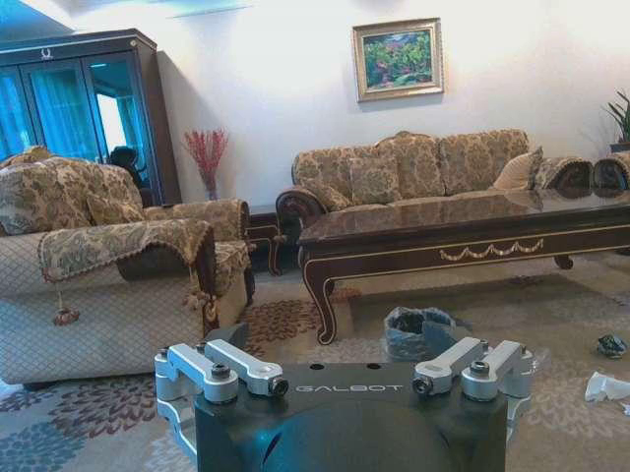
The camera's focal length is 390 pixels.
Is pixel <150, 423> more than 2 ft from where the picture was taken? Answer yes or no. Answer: Yes.
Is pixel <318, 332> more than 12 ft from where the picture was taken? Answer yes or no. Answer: No.
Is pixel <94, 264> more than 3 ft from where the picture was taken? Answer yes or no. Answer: Yes.
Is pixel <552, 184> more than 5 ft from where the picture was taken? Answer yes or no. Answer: Yes.
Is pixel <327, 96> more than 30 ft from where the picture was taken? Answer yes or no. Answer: No.
